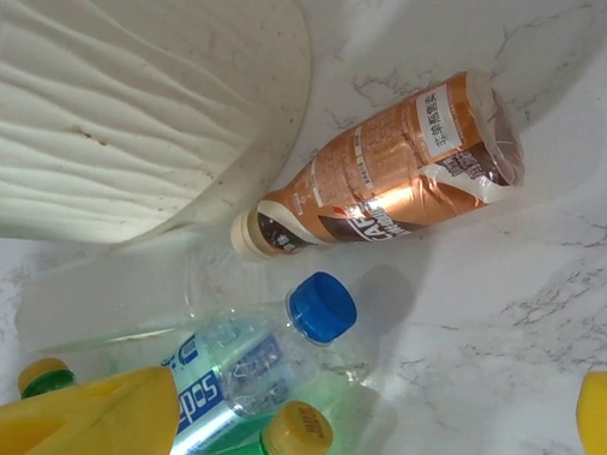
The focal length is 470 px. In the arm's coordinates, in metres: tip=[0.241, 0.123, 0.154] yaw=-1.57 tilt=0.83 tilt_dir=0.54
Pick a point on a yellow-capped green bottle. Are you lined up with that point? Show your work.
Yellow-capped green bottle: pixel (48, 373)
Spot straight below the gripper: (532, 362)
Offset right in the picture ≈ -0.319 m
Offset up in the picture ≈ -0.017 m
Picture right, in the arm's axes = (cos(yaw), sin(yaw)) = (cos(-1.57), sin(-1.57)) = (0.001, -1.000)
Picture up, in the arm's axes = (-sin(yaw), cos(yaw)) = (1.000, 0.001)
Move = offset right · picture right + offset up · picture up = -0.319 · (0.001, -1.000) + (-0.017) · (1.000, 0.001) = (-0.017, 0.319) m
Target = tip + move = (0.241, 0.123) + (-0.017, 0.319) = (0.224, 0.442) m
Length of the move = √((-0.017)² + 0.319²) = 0.319 m
Lined up (within 0.02 m)? 0.319 ≥ 0.02, so no
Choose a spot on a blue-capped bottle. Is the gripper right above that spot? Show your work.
Blue-capped bottle: pixel (244, 364)
Spot straight below the gripper: (532, 362)
Offset right in the picture ≈ -0.126 m
Offset up in the picture ≈ -0.003 m
Picture right, in the arm's axes = (cos(yaw), sin(yaw)) = (cos(-1.57), sin(-1.57)) = (0.001, -1.000)
Picture up, in the arm's axes = (-sin(yaw), cos(yaw)) = (1.000, 0.001)
Move = offset right · picture right + offset up · picture up = -0.126 · (0.001, -1.000) + (-0.003) · (1.000, 0.001) = (-0.003, 0.126) m
Target = tip + move = (0.241, 0.123) + (-0.003, 0.126) = (0.238, 0.249) m
Length of the move = √((-0.003)² + 0.126²) = 0.126 m
Lined up (within 0.02 m)? 0.126 ≥ 0.02, so no
